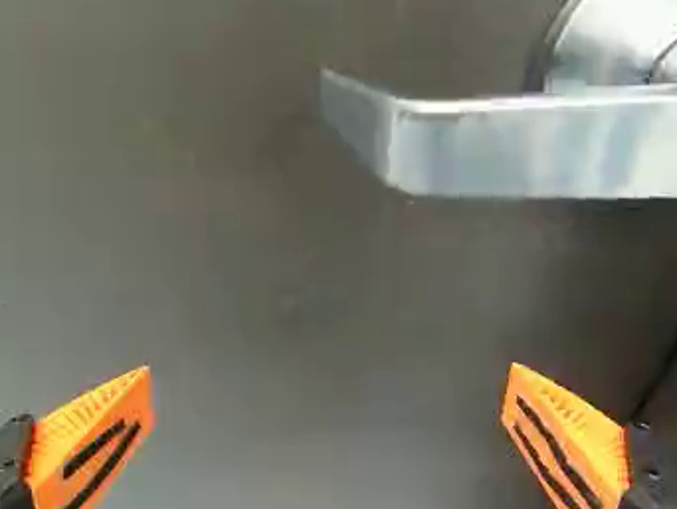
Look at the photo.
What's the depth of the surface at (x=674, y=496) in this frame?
Close to 11 cm.
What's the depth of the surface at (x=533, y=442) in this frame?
Close to 16 cm.
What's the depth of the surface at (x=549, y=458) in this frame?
Close to 15 cm.
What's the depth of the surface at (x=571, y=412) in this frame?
Close to 14 cm.
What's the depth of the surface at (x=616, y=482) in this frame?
Close to 12 cm.
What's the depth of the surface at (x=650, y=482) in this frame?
Close to 11 cm.
